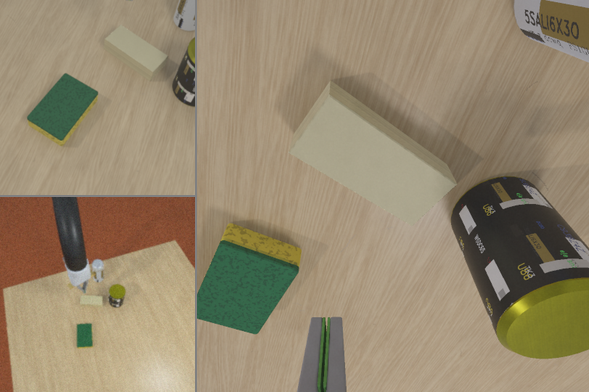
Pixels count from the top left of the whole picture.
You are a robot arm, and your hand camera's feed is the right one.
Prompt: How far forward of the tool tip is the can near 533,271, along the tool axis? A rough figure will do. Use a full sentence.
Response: To be level with the can near 533,271, the gripper must still advance 6cm.

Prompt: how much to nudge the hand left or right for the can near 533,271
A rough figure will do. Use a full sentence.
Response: Measured left/right from the fingertips, the can near 533,271 sits 11cm right.

